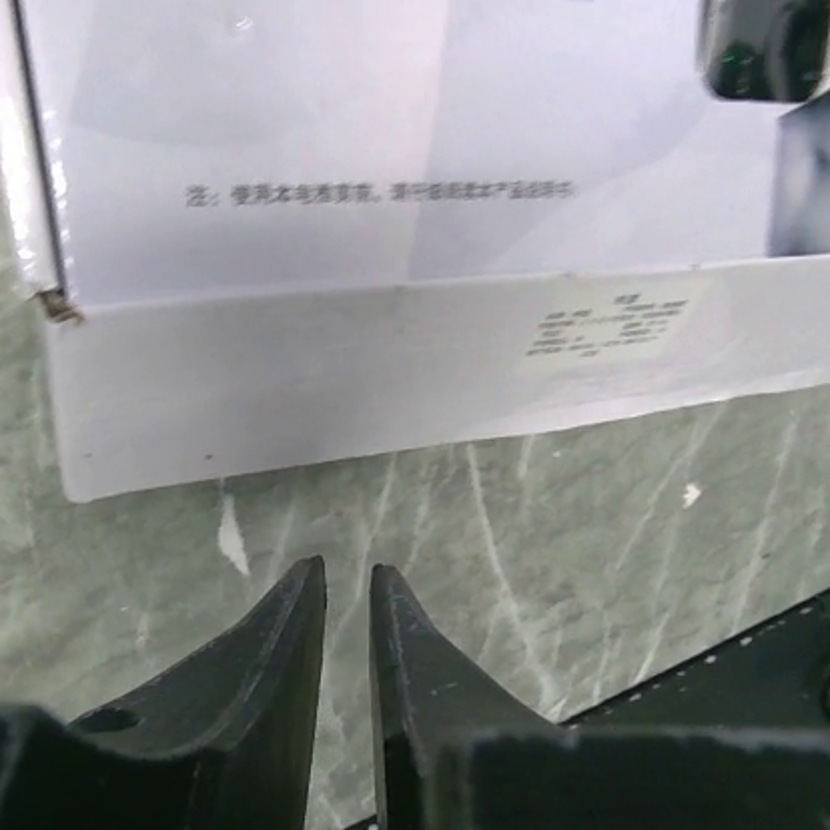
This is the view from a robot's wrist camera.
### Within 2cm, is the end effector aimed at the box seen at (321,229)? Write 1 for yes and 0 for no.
0

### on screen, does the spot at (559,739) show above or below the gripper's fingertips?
below

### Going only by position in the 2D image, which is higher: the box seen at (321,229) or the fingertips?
the box seen at (321,229)

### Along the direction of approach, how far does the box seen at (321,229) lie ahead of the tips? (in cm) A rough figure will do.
5cm

